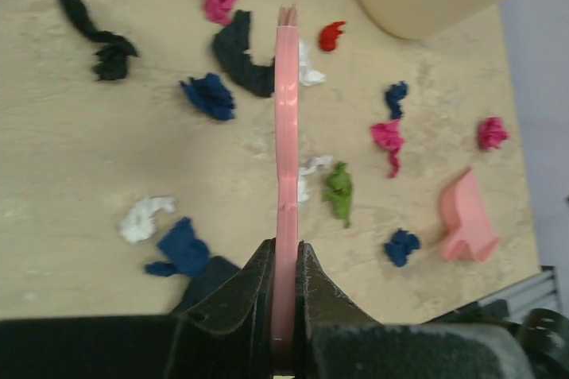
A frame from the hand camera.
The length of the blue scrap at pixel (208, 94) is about 5.0 cm.
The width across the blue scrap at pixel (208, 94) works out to 3.6 cm.
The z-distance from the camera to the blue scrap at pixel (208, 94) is 34.8 cm.
